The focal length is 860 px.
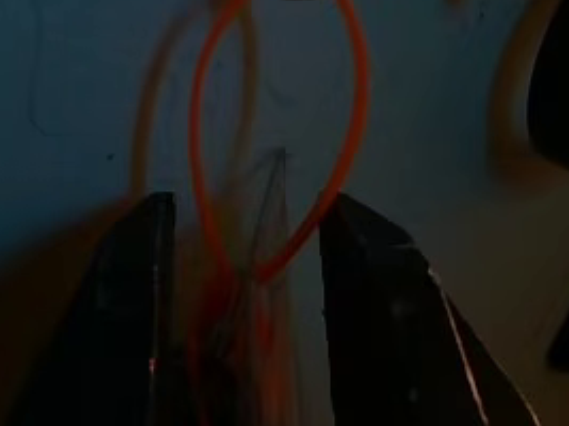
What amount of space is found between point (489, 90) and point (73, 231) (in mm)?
81

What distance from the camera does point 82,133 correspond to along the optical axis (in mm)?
107

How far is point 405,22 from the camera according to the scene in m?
0.13

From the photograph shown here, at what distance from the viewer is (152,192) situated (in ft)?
0.39

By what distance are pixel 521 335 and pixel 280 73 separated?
0.412 ft

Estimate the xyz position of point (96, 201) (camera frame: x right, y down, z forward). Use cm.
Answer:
(-2.6, -0.2, 11.5)

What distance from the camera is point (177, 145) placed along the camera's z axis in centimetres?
11.8

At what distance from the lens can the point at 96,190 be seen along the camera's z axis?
11.4 cm

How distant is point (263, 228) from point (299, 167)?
11 millimetres

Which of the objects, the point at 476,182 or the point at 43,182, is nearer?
the point at 43,182

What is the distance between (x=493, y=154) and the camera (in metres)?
0.17

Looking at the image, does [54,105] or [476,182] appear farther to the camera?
[476,182]

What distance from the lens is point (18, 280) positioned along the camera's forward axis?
11.3 cm

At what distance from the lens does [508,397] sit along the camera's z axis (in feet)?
0.27

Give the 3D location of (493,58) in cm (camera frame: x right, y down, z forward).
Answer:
(3.6, -2.7, 15.2)

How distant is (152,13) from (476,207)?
9.3cm

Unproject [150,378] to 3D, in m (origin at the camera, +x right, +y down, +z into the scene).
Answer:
(-0.012, 0.015, 0.078)

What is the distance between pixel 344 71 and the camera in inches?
5.12
